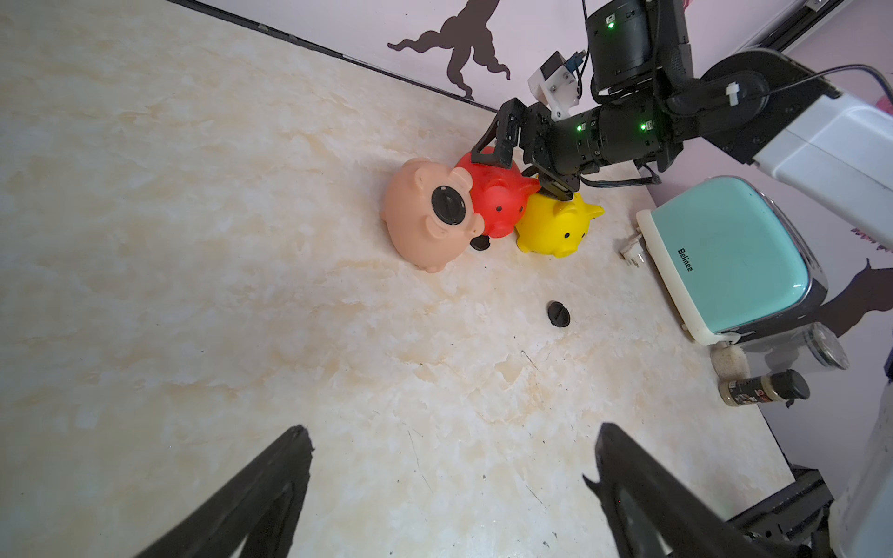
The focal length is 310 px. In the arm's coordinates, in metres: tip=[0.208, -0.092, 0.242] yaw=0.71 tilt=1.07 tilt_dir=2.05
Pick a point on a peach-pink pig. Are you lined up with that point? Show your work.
Peach-pink pig: at (430, 215)
Spot straight below the gripper: (344, 463)
Gap right in the image ≈ 0.037 m
Gap up in the image ≈ 0.207 m
Image right, in the arm's axes = (cos(yaw), sin(yaw)) = (cos(0.71), sin(0.71)) = (0.758, 0.652)
Image up, in the arm's axes = (-sin(yaw), cos(yaw)) = (-0.652, 0.758)
Move = gap right * image right + gap up * image up = 0.037 * (0.758, 0.652) + 0.207 * (-0.652, 0.758) = (-0.107, 0.181) m
Goal = tip + move = (0.208, -0.092) + (-0.107, 0.181) = (0.101, 0.089) m
Length of the move = sqrt((-0.107)^2 + 0.181^2) = 0.210 m
Lined up (within 0.02 m)? 0.210 >= 0.02, so no
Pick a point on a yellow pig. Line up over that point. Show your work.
Yellow pig: at (555, 226)
Spot straight below the gripper: (344, 463)
Gap right in the image ≈ 0.229 m
Gap up in the image ≈ 0.269 m
Image right, in the arm's axes = (cos(yaw), sin(yaw)) = (cos(0.71), sin(0.71)) = (0.758, 0.652)
Image up, in the arm's axes = (-sin(yaw), cos(yaw)) = (-0.652, 0.758)
Move = gap right * image right + gap up * image up = 0.229 * (0.758, 0.652) + 0.269 * (-0.652, 0.758) = (-0.002, 0.353) m
Goal = tip + move = (0.208, -0.092) + (-0.002, 0.353) = (0.206, 0.261) m
Length of the move = sqrt((-0.002)^2 + 0.353^2) = 0.353 m
Already lined up (within 0.02 m)? 0.353 >= 0.02, so no
